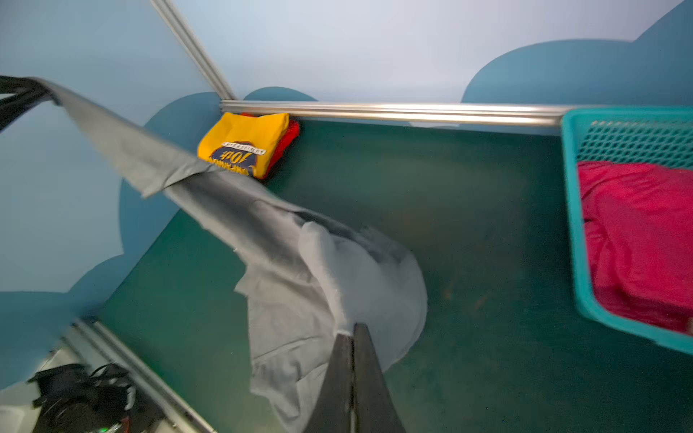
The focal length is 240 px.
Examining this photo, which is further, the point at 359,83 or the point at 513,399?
the point at 359,83

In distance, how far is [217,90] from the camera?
82.3 centimetres

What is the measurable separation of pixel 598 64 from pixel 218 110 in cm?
97.3

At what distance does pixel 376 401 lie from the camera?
61 millimetres

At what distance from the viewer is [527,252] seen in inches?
16.47

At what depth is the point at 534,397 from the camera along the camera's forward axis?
32.4cm

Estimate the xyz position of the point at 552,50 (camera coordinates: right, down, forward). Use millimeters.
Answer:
(349, -243, 413)

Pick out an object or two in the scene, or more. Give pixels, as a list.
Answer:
- magenta-pink t-shirt (637, 232)

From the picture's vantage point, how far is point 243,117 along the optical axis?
0.76 meters

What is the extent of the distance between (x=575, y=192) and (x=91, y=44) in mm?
994

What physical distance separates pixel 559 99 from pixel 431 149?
0.820 ft

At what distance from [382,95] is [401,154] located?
15.2 cm

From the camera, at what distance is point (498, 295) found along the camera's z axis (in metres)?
0.40

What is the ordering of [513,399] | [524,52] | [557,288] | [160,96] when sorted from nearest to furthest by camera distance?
[513,399]
[557,288]
[524,52]
[160,96]

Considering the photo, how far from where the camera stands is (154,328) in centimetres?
55.0

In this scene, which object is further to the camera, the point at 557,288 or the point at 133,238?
the point at 133,238

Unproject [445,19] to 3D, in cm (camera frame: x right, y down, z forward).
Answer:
(17.8, -31.3, 44.1)

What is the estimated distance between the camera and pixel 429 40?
0.48 meters
